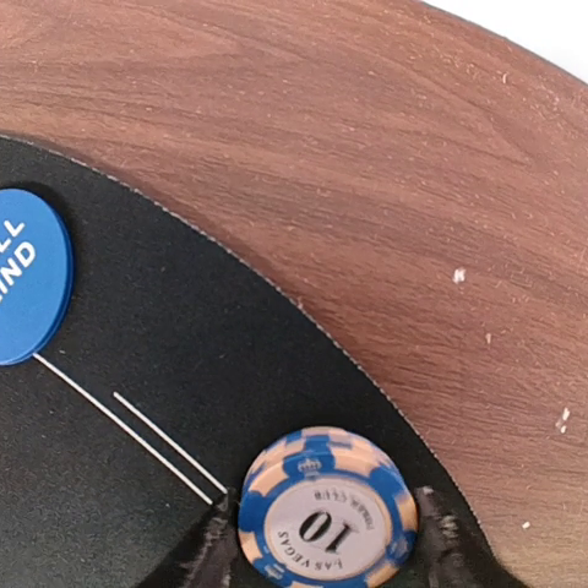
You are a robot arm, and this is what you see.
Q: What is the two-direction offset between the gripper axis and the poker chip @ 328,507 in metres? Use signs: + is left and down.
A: +0.000, -0.010
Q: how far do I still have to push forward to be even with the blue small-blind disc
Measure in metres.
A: 0.023
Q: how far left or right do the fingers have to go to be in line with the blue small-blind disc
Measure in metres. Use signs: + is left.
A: +0.087
